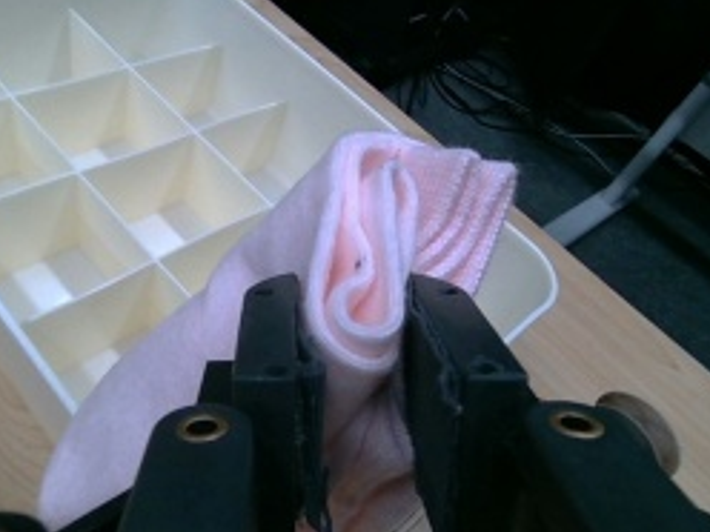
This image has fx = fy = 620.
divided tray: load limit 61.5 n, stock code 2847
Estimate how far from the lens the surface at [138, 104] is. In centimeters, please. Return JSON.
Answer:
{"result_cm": 31.6}
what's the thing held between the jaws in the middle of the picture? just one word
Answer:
sock
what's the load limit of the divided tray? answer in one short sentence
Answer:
the divided tray's load limit is 61.5 n.
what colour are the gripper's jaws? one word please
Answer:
black
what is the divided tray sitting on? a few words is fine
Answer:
on a wooden table
